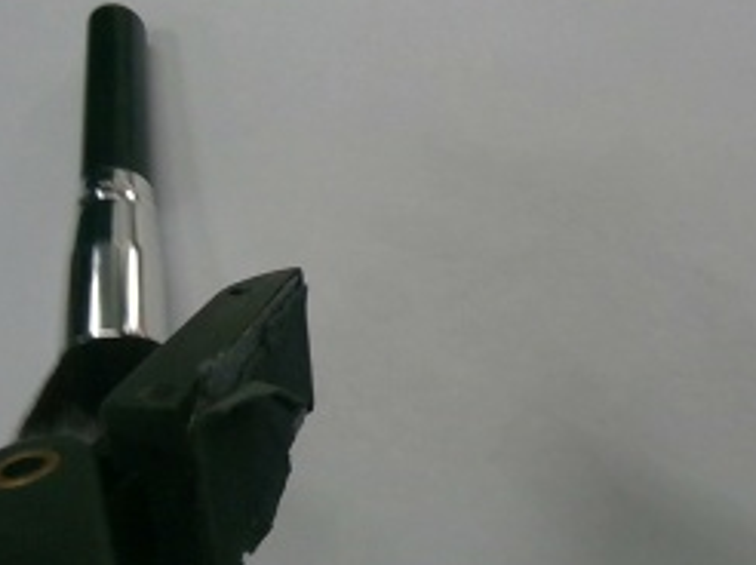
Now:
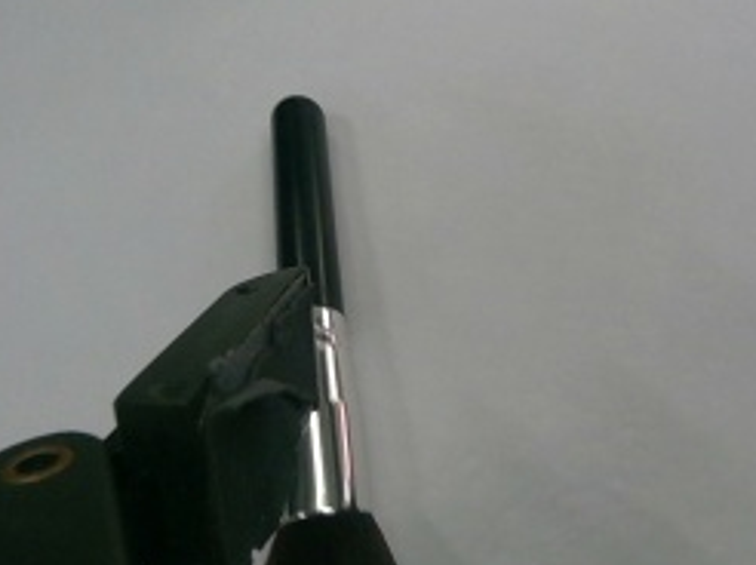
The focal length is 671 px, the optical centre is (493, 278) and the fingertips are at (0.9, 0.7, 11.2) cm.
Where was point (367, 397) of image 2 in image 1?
[177, 260]
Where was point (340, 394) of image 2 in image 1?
[135, 243]
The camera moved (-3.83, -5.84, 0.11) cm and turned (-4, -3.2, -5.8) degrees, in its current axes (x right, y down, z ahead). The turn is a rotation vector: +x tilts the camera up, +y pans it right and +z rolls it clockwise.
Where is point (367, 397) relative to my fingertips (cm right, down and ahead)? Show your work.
In image 1: (177, 260)
Lens distortion: small
With the camera's turn undone = (177, 260) rotated by (4, 3.2, 5.8) degrees = (226, 185)
Disparity in y = 185 - 397 = -212 px
Pixels from centre = 185 - 278 = -93 px
Depth = (focal length * move down - pixels from centre * move ahead) / disparity = (671 * (-5.84) - (-93) * 0.11) / (-212) = (-3918.64 - (-10.23)) / (-212) = -3908.41 / (-212) = 18.4 cm
Right of the camera = (x - centre x) * depth / focal length = (367 - 493) * 18.4 / 671 = -3.5 cm
Down from the camera = (y - centre y) * depth / focal length = (397 - 278) * 18.4 / 671 = 3.3 cm
Offset = (right, down, depth) - fingertips = (-3.5, 3.3, 18.4) - (0.9, 0.7, 11.2) = (-4.4, 2.6, 7.2) cm
Between the fingers? no
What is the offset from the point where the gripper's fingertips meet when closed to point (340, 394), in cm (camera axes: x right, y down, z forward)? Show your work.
In image 1: (135, 243)
Lens distortion: small
With the camera's turn undone = (135, 243) rotated by (4, 3.2, 5.8) degrees = (187, 164)
Disparity in y = 164 - 394 = -230 px
Pixels from centre = 164 - 278 = -114 px
Depth = (focal length * move down - pixels from centre * move ahead) / disparity = (671 * (-5.84) - (-114) * 0.11) / (-230) = (-3918.64 - (-12.54)) / (-230) = -3906.1 / (-230) = 17.0 cm
Right of the camera = (x - centre x) * depth / focal length = (340 - 493) * 17.0 / 671 = -3.9 cm
Down from the camera = (y - centre y) * depth / focal length = (394 - 278) * 17.0 / 671 = 2.9 cm
Offset = (right, down, depth) - fingertips = (-3.9, 2.9, 17.0) - (0.9, 0.7, 11.2) = (-4.8, 2.2, 5.8) cm
Between the fingers? no
